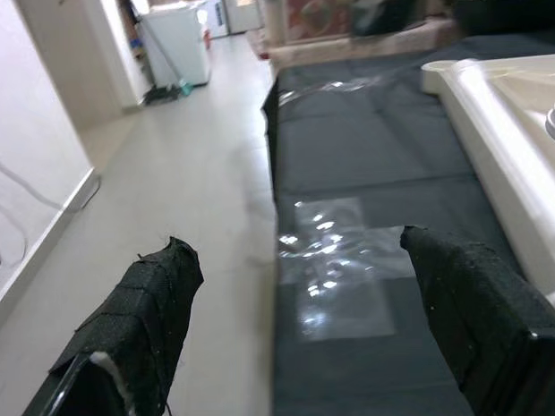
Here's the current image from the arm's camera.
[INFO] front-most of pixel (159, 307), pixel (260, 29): pixel (159, 307)
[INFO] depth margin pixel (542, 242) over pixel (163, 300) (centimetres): 14
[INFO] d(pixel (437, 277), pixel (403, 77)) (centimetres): 57
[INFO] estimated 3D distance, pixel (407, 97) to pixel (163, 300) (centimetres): 50
